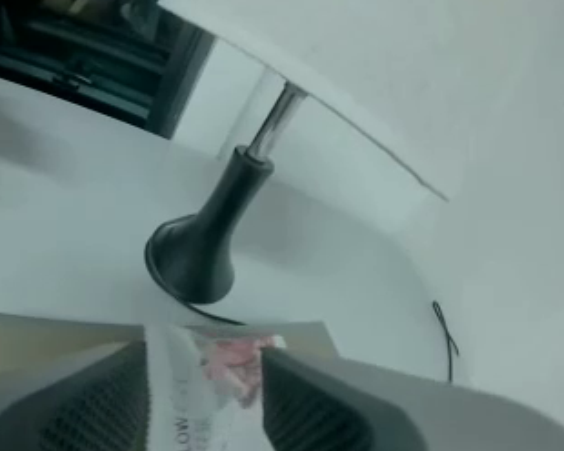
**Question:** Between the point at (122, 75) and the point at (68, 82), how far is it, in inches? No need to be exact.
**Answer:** 11in.

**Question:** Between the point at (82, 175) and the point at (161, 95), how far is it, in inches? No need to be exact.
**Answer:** 19in.

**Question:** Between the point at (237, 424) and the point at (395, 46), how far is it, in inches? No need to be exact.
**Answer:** 6in.

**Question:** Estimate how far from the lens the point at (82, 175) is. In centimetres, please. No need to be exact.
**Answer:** 26cm.

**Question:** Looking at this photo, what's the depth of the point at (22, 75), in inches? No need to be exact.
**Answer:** 27in.

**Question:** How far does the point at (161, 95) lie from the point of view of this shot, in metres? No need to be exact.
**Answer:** 0.64m.

